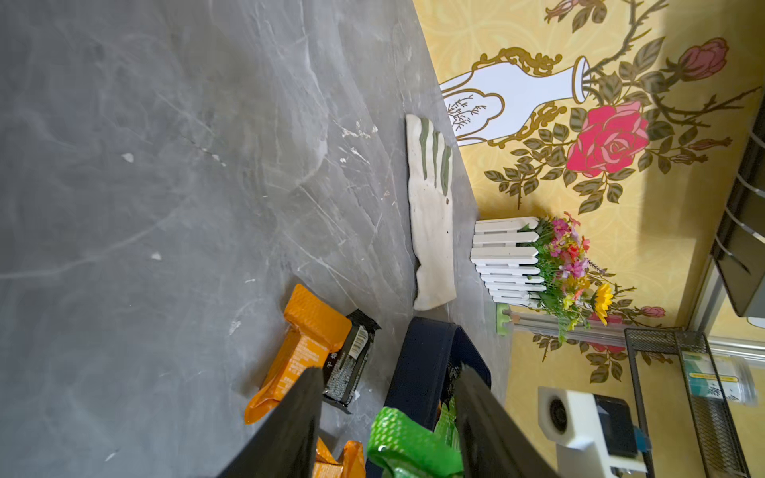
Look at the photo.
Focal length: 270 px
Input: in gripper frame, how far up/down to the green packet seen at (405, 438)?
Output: down: 0.083 metres
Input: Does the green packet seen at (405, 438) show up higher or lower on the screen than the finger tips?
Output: lower
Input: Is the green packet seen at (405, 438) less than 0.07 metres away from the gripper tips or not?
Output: no
